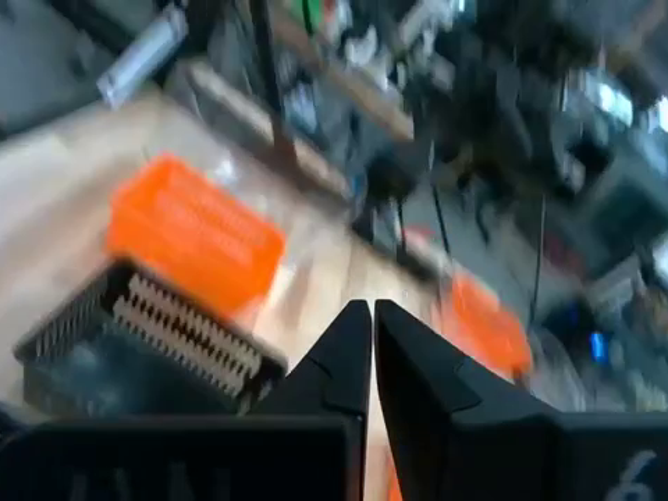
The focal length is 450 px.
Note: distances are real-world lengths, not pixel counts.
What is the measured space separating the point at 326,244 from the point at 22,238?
367 millimetres

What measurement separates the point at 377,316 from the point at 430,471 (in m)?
0.04

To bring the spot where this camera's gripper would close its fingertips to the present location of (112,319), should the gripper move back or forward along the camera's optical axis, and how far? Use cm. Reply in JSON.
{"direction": "forward", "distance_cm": 22.4}

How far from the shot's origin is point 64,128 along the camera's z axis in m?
0.44

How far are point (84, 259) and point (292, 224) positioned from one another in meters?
0.29

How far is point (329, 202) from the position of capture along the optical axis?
69.8 cm

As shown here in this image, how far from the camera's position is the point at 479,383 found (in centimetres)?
6.6

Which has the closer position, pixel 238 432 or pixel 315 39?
pixel 238 432

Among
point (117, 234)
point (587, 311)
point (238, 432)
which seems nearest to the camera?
point (238, 432)

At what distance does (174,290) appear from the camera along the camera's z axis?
12.96 inches

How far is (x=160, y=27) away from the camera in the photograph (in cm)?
56.2

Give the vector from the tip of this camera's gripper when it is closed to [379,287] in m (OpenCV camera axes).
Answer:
(0.053, 0.034, 0.533)

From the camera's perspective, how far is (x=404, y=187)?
0.67 meters

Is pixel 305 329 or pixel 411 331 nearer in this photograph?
pixel 411 331

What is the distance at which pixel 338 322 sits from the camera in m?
0.09

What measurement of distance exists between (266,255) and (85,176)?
18.3 centimetres

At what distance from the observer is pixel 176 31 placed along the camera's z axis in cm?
57.1

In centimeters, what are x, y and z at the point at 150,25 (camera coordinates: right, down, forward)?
(-23.6, -29.0, 58.1)

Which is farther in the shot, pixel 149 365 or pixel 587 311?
pixel 587 311

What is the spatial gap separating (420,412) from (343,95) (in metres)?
1.53

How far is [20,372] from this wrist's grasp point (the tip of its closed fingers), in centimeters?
26.4

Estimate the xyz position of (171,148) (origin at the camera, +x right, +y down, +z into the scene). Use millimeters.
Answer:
(-195, -123, 545)

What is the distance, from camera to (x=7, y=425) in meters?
0.21

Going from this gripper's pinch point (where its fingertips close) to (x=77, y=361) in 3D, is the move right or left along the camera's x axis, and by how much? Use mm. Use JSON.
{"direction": "left", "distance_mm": 180}

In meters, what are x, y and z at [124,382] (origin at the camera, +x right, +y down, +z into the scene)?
(-0.143, 0.090, 0.310)

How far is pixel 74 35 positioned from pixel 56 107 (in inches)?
7.10

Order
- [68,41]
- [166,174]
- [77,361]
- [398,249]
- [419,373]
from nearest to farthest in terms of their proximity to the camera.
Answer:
[419,373], [77,361], [166,174], [68,41], [398,249]
